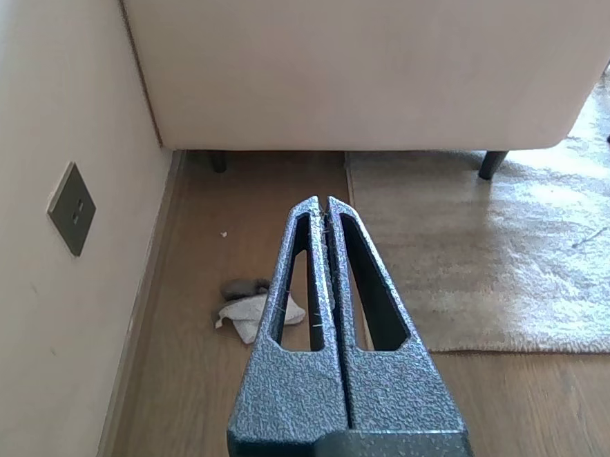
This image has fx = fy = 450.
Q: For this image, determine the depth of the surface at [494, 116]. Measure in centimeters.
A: The surface at [494, 116] sits about 90.5 cm away.
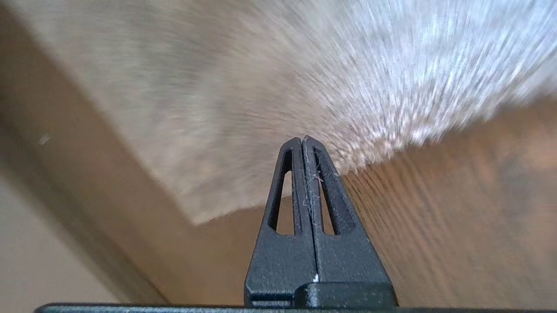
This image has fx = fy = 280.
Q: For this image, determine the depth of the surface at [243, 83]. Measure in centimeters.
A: The surface at [243, 83] sits about 21.7 cm away.
